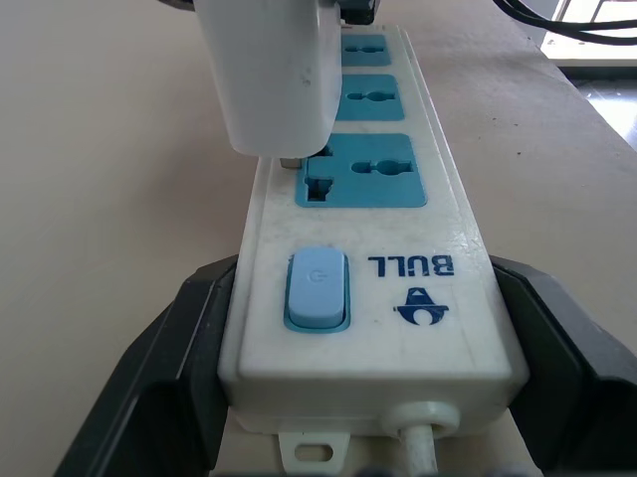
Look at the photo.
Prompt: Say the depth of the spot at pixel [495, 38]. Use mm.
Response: About 248 millimetres

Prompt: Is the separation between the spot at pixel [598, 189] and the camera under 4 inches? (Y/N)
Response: N

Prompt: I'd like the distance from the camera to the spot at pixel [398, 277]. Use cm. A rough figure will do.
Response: About 8 centimetres

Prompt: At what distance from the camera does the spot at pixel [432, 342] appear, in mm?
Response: About 70 millimetres

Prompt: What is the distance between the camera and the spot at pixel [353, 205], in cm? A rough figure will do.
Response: About 10 centimetres

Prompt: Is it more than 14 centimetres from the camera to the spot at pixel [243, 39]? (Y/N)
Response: N

